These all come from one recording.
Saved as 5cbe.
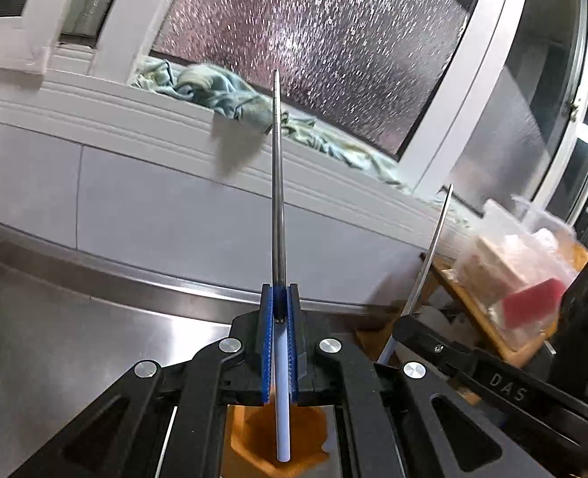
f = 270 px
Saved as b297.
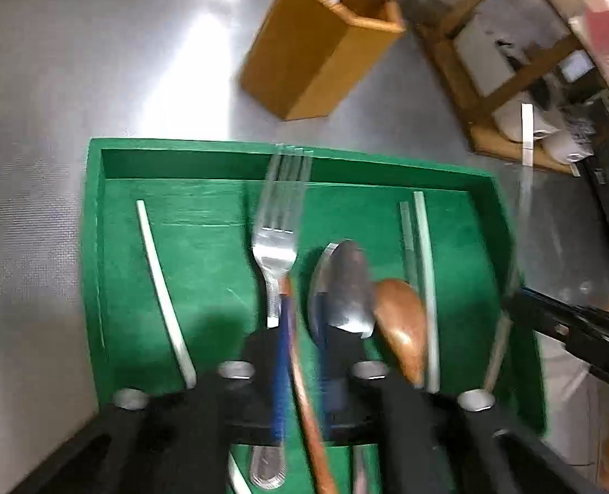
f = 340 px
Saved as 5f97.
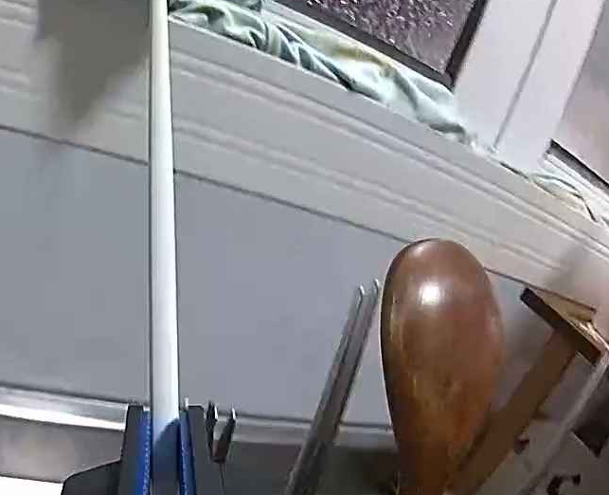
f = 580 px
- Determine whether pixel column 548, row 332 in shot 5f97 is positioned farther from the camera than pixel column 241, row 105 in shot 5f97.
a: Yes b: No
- a
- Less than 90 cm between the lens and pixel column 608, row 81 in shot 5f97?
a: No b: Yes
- b
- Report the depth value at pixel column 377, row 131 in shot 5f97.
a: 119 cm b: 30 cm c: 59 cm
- b
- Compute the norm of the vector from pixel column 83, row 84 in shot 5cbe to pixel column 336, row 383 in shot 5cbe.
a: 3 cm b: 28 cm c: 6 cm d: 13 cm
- b
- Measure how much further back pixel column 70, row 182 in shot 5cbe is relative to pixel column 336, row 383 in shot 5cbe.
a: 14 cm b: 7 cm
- a
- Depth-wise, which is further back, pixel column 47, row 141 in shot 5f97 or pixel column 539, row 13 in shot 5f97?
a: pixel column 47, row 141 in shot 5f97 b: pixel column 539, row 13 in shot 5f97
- b
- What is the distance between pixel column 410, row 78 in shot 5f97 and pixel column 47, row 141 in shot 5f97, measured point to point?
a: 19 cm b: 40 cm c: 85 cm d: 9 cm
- a
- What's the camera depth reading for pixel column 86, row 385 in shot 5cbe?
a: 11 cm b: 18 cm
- b
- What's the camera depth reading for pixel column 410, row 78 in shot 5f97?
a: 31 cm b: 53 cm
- a
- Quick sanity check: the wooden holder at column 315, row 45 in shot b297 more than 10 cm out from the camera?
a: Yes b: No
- a
